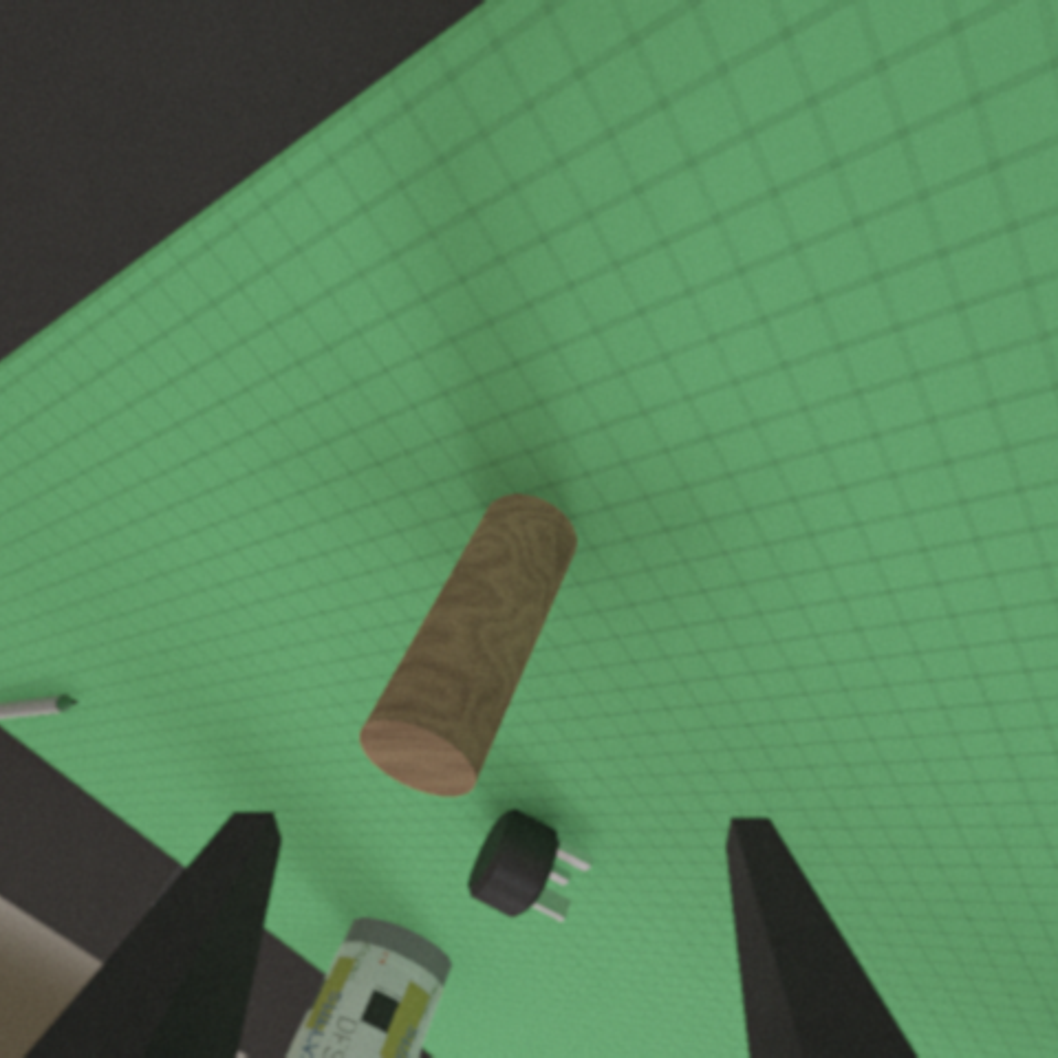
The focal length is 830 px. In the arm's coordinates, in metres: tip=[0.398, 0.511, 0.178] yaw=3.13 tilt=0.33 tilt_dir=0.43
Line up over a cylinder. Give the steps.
Cylinder: at (470, 649)
Spot straight below the gripper: (649, 447)
Offset right in the picture ≈ -0.027 m
Offset up in the picture ≈ -0.025 m
Picture right, in the arm's axes = (cos(yaw), sin(yaw)) = (cos(3.13), sin(3.13)) = (-1.000, 0.012)
Picture up, in the arm's axes = (-sin(yaw), cos(yaw)) = (-0.012, -1.000)
Move = offset right × picture right + offset up × picture up = -0.027 × (-1.000, 0.012) + (-0.025) × (-0.012, -1.000) = (0.027, 0.025) m
New position = tip + move = (0.398, 0.511) + (0.027, 0.025) = (0.425, 0.536) m
Distance to move = √(0.027² + 0.025²) = 0.037 m
Lined up before moving (within 0.02 m)? 0.037 ≥ 0.02, so no
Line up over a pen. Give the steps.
Pen: at (29, 706)
Spot straight below the gripper: (649, 447)
Offset right in the picture ≈ -0.304 m
Offset up in the picture ≈ -0.234 m
Picture right, in the arm's axes = (cos(yaw), sin(yaw)) = (cos(3.13), sin(3.13)) = (-1.000, 0.012)
Picture up, in the arm's axes = (-sin(yaw), cos(yaw)) = (-0.012, -1.000)
Move = offset right × picture right + offset up × picture up = -0.304 × (-1.000, 0.012) + (-0.234) × (-0.012, -1.000) = (0.307, 0.230) m
New position = tip + move = (0.398, 0.511) + (0.307, 0.230) = (0.705, 0.741) m
Distance to move = √(0.307² + 0.230²) = 0.384 m
Lined up before moving (within 0.02 m)? 0.384 ≥ 0.02, so no
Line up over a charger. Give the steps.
Charger: at (523, 867)
Spot straight below the gripper: (649, 447)
Offset right in the picture ≈ -0.029 m
Offset up in the picture ≈ -0.194 m
Picture right, in the arm's axes = (cos(yaw), sin(yaw)) = (cos(3.13), sin(3.13)) = (-1.000, 0.012)
Picture up, in the arm's axes = (-sin(yaw), cos(yaw)) = (-0.012, -1.000)
Move = offset right × picture right + offset up × picture up = -0.029 × (-1.000, 0.012) + (-0.194) × (-0.012, -1.000) = (0.031, 0.194) m
New position = tip + move = (0.398, 0.511) + (0.031, 0.194) = (0.429, 0.705) m
Distance to move = √(0.031² + 0.194²) = 0.196 m
Lined up before moving (within 0.02 m)? 0.196 ≥ 0.02, so no
